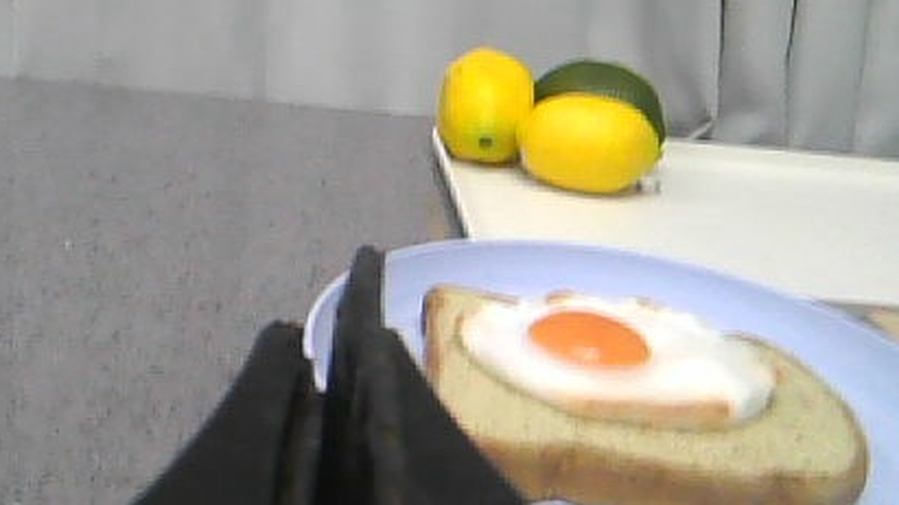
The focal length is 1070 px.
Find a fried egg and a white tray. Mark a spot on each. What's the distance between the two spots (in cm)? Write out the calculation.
Fried egg: pixel (604, 359), depth ≈ 35.3 cm
White tray: pixel (867, 230), depth ≈ 63.2 cm
Offset in the image plane ≈ 22.3 cm
Depth offset = 63.2 - 35.3 = 27.9 cm
Total distance = √(offset in the image plane² + depth offset²) = √(22.3² + 27.9²) = 35.7 cm
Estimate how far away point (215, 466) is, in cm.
8.8
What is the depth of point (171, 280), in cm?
46.8
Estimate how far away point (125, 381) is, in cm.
38.0
